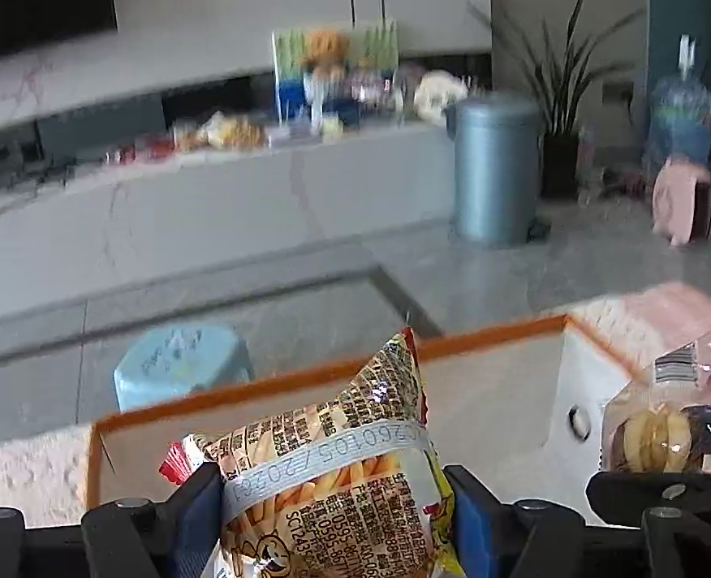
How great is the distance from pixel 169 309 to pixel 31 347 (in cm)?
37.1

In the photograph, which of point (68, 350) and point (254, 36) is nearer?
point (68, 350)

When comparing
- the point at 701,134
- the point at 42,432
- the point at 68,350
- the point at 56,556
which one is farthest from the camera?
the point at 701,134

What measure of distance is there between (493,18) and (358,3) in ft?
1.600

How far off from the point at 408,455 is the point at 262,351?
1.193 m

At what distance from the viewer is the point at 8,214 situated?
137.8 centimetres

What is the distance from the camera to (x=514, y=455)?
398 millimetres

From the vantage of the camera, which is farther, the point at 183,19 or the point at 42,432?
the point at 183,19

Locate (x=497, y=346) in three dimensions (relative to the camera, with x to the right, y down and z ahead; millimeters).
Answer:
(85, 33, 354)

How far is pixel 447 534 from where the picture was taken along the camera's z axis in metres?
0.125

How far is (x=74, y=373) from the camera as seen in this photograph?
1253 millimetres

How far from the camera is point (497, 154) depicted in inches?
61.76

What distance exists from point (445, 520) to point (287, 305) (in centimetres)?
134.0

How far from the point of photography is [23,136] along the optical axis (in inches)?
60.88

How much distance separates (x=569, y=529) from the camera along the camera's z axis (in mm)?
90

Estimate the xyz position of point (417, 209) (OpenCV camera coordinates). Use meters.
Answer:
(0.184, -0.238, 1.783)

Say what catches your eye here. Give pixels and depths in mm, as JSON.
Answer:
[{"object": "orange box", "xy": [506, 337], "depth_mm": 353}, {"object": "snack bag", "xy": [336, 491], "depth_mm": 125}]

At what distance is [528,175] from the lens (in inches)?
63.56
